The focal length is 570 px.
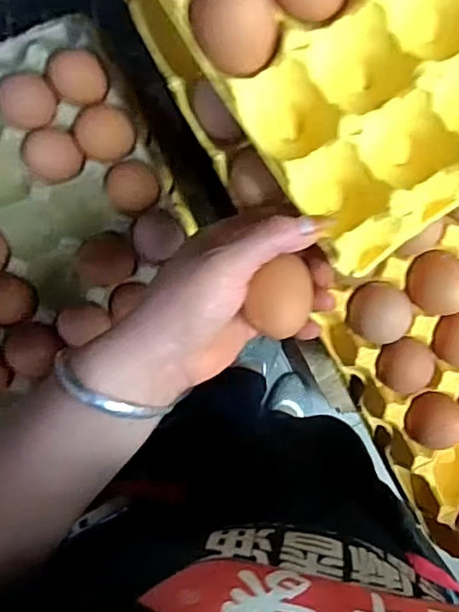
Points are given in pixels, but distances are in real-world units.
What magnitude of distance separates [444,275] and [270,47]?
0.193 meters

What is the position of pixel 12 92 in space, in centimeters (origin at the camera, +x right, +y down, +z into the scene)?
(-16.8, -16.9, 51.0)

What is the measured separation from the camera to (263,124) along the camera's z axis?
1.108ft

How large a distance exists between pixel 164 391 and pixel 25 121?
296 millimetres

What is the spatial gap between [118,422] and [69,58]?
320 mm

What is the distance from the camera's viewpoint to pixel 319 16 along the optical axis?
0.320 meters

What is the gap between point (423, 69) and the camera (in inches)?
11.82

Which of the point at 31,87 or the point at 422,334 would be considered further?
the point at 31,87

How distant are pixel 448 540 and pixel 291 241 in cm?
30.5

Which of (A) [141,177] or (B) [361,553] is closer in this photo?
(B) [361,553]

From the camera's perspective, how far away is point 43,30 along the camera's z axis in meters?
0.538

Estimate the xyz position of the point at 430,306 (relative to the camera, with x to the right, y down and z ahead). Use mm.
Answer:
(151, 1, 405)

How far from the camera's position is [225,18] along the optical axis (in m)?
0.311

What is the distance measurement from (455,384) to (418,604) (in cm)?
20.7

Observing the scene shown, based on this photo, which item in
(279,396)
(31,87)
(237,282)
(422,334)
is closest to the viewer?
(237,282)

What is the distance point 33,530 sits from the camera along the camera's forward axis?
32.4 cm

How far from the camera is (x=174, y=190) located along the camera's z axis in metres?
0.607

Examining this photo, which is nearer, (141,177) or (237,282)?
(237,282)

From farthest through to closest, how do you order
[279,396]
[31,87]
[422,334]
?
[279,396], [31,87], [422,334]

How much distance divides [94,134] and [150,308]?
0.250 m

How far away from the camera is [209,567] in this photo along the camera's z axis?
0.812 feet

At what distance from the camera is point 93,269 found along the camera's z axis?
529mm

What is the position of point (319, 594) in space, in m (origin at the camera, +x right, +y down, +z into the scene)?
(0.040, 0.127, 0.238)
